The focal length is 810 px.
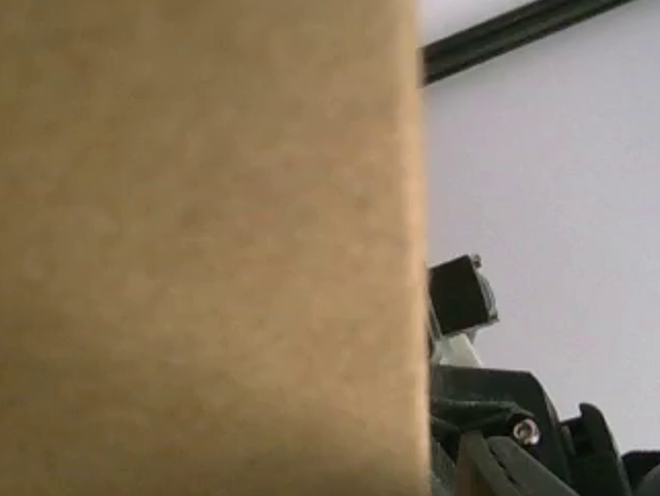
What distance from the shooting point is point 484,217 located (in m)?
0.785

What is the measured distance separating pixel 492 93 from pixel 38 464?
806 millimetres

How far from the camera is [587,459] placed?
0.721 feet

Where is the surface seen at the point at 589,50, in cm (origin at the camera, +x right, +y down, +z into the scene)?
(25.9, -19.9, 81.1)

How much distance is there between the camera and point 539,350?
73.1 cm

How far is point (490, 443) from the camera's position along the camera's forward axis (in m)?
0.090

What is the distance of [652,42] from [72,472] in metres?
0.842

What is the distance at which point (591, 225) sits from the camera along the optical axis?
2.480ft

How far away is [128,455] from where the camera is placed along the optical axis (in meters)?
0.059

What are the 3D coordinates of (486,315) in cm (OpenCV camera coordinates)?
(4.9, 2.1, 25.9)

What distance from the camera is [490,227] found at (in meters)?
0.781

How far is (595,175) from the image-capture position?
77.0 cm

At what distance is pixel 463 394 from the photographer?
19.3cm

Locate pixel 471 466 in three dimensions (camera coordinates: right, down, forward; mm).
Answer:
(15, 23, 89)
